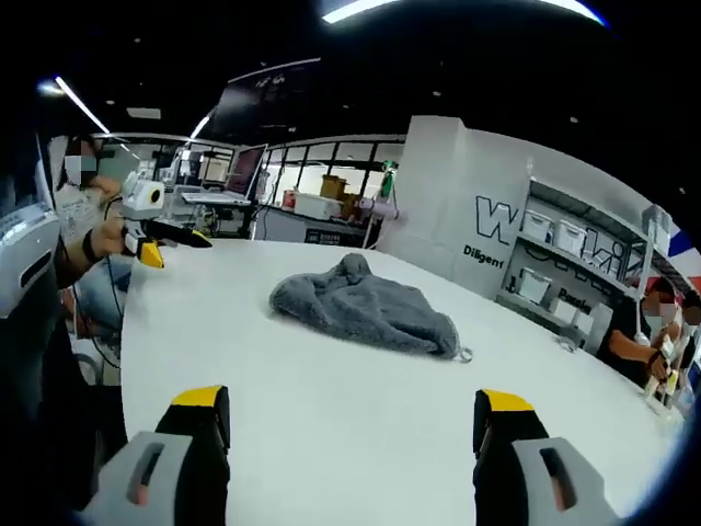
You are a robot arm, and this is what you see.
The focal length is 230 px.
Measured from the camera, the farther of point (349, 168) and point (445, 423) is point (349, 168).
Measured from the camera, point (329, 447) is 0.16 m away.
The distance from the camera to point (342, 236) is 2.70 m.
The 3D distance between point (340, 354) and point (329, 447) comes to 0.15 m.
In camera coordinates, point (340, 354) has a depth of 0.31 m.
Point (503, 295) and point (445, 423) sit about 2.12 m from each other.
